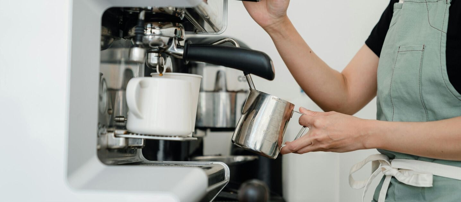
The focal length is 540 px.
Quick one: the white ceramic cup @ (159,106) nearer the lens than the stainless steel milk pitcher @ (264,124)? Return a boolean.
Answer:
true
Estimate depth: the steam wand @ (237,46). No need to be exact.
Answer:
920 millimetres
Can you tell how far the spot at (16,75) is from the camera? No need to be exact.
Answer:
728 millimetres
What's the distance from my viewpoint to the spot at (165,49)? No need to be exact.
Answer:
839 millimetres
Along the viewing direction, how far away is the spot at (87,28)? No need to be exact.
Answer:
749 millimetres
